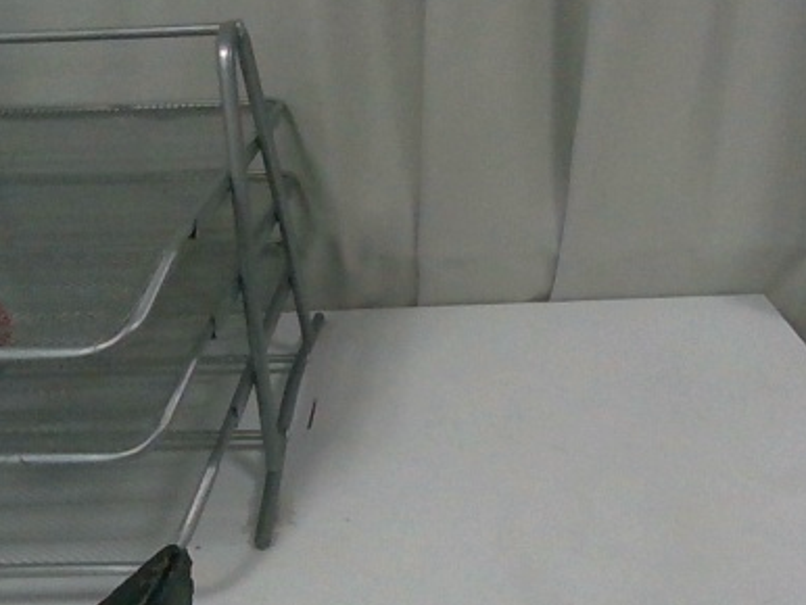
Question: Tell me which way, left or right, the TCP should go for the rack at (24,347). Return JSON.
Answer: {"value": "left"}

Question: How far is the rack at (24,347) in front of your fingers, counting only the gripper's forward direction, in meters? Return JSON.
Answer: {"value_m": 0.24}

